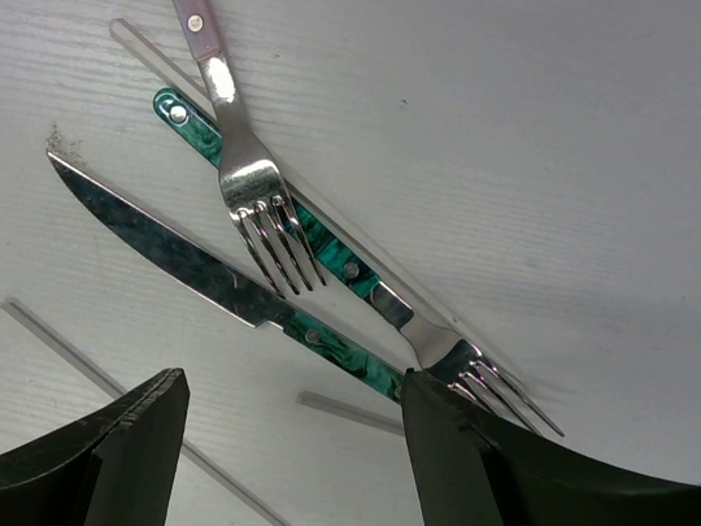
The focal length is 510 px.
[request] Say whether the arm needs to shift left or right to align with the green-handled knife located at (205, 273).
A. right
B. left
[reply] B
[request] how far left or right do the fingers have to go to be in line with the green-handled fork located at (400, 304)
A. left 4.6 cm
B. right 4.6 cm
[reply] B
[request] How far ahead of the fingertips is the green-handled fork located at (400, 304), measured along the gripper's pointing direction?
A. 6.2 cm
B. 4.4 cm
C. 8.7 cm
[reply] A
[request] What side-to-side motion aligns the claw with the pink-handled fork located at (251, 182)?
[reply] left 1.6 cm
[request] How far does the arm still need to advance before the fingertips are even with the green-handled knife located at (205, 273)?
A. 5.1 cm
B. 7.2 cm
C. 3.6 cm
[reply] B
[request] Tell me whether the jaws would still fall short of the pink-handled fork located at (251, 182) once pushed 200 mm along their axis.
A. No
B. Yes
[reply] A
